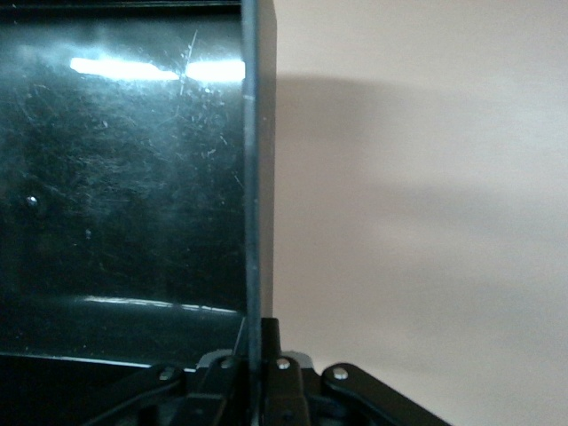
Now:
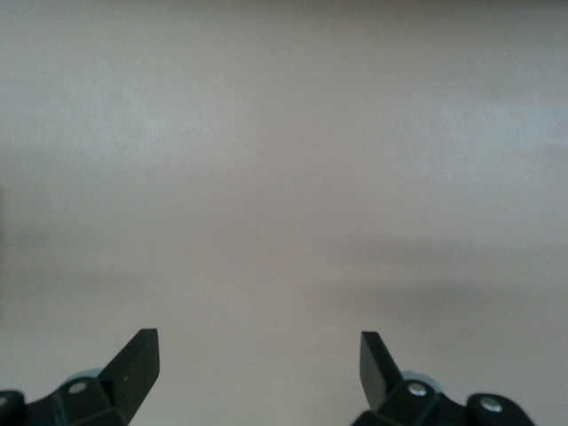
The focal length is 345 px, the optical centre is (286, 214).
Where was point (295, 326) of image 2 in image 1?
out of view
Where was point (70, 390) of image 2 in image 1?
on the gripper
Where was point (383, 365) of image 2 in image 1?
on the gripper
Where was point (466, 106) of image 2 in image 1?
out of view
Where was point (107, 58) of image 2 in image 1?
out of view
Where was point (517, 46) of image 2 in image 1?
out of view
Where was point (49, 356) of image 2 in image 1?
out of view
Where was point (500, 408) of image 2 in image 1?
on the gripper
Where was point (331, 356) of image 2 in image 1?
out of view
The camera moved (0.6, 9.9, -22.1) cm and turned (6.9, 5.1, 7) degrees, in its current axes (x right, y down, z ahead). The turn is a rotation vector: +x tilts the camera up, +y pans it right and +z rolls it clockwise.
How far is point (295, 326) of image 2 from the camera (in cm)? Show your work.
In image 1: out of view, so can't triangulate
Depth by eye: about 56.6 cm
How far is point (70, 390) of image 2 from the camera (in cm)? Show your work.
In image 1: it moves with the camera, so can't triangulate
Depth by eye: about 10.3 cm
